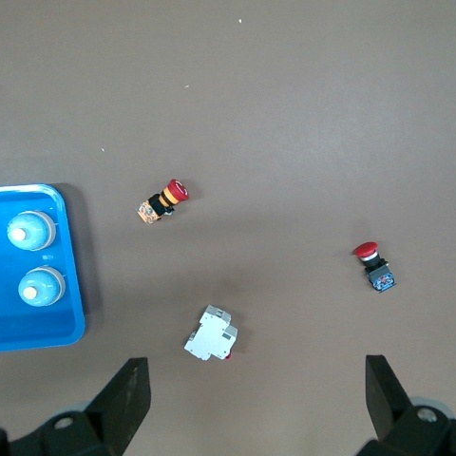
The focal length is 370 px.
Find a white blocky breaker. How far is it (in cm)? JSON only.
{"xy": [215, 337], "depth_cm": 59.6}
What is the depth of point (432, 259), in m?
0.62
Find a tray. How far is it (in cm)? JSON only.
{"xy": [8, 323], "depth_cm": 61.7}
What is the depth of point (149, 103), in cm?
57.3
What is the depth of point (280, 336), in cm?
63.5
